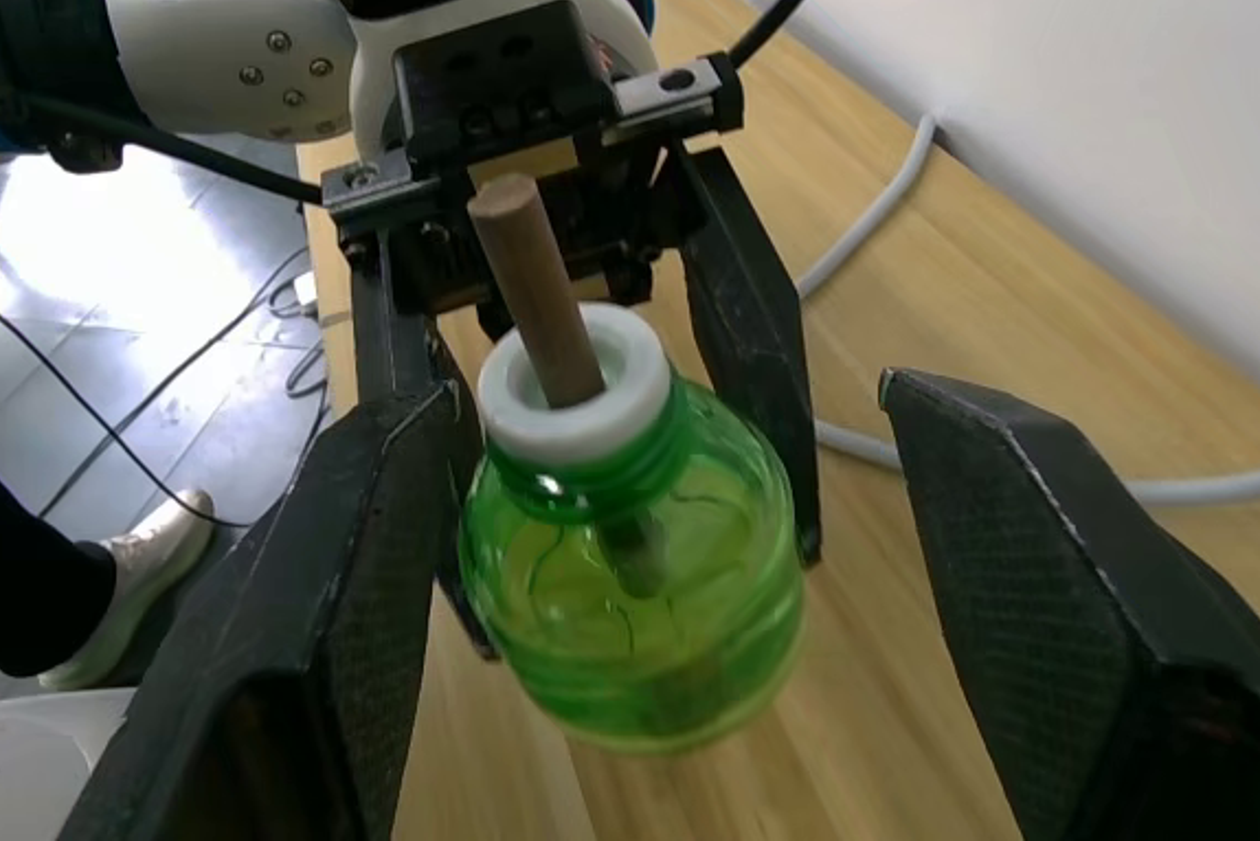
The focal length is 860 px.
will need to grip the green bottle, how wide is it The real-world width of the green bottle is close to 4.2 cm.
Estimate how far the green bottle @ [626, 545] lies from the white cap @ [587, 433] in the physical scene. Between the white cap @ [587, 433] and the green bottle @ [626, 545], the distance is 1.7 cm.
